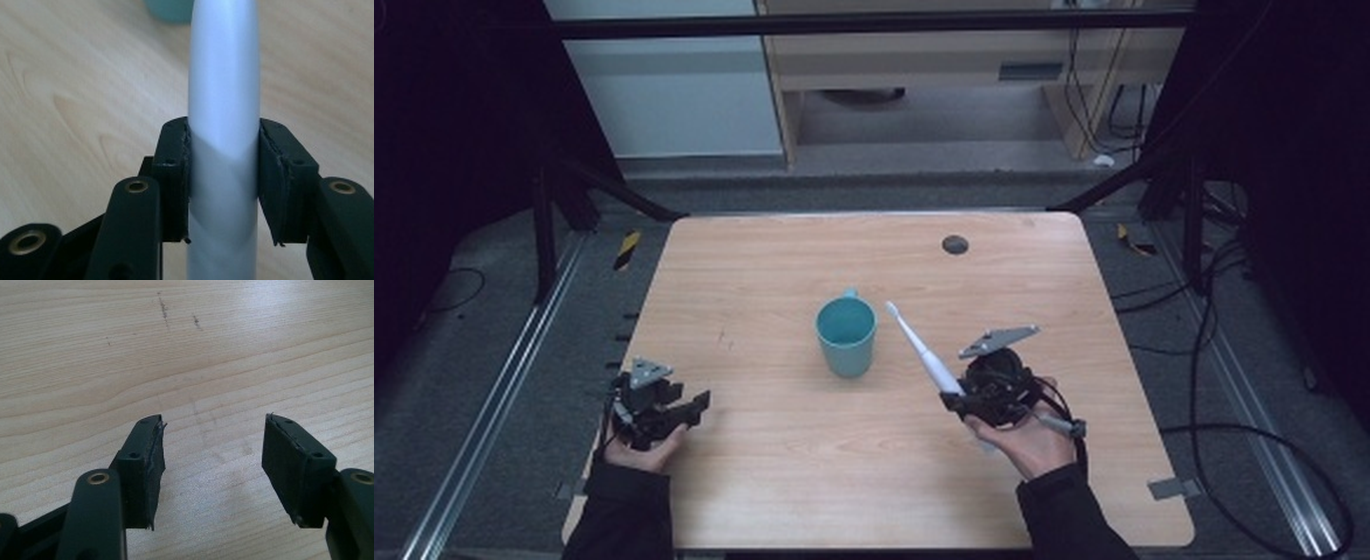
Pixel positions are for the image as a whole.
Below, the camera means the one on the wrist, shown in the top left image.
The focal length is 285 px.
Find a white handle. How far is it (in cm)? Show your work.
Position in the image: (224, 117)
Endpoints: (188, 122), (257, 123)
Size in pixels = √((257 - 188)² + (123 - 122)²) = 69 px
Real size ≈ 2.2 cm
Depth = focal length × real size / size in pixels = 285 × 2.2 / 69 = 9.1 cm
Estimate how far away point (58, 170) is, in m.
0.21
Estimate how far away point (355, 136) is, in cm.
19.9
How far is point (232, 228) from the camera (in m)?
0.09
